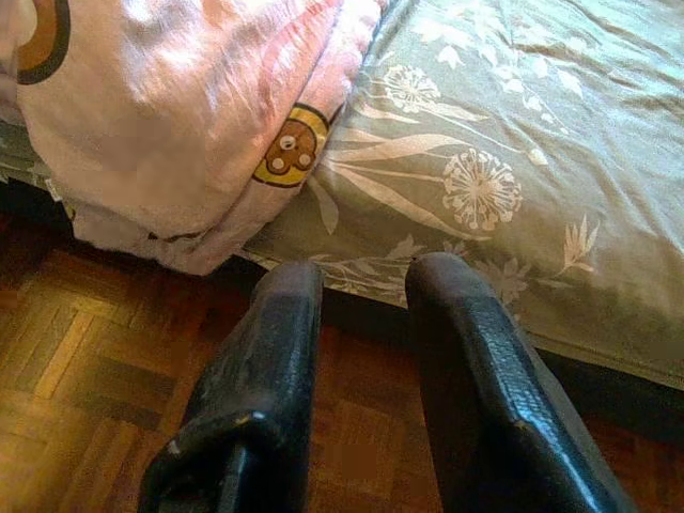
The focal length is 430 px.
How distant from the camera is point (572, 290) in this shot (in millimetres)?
485

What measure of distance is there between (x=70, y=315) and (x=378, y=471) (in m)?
0.57

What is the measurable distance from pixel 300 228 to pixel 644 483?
0.86 m

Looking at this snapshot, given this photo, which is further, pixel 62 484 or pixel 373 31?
pixel 62 484

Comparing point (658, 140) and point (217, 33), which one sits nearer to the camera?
point (217, 33)

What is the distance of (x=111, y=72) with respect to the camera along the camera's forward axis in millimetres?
354

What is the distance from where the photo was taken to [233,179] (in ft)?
1.33

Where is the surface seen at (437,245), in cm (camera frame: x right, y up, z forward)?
(11.4, 0.9, 47.9)

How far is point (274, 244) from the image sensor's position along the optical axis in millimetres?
529

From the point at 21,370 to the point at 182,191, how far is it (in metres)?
0.44

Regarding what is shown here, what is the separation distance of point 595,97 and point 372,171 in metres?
0.35

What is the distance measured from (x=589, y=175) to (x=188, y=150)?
441mm

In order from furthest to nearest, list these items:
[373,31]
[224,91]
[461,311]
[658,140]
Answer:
[658,140] → [373,31] → [224,91] → [461,311]

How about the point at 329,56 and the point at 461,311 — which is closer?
the point at 461,311

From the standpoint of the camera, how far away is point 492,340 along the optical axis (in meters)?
0.06

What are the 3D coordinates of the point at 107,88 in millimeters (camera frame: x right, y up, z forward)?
(-192, 139, 359)

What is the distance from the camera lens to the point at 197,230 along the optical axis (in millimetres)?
441

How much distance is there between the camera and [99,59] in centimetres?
35.1

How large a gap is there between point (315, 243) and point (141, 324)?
35.9cm

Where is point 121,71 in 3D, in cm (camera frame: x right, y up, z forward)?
(-17.8, 15.1, 35.5)

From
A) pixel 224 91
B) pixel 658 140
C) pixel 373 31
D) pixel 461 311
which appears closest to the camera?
pixel 461 311

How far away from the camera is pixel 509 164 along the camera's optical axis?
1.492 ft

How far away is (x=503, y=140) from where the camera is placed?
1.511 feet
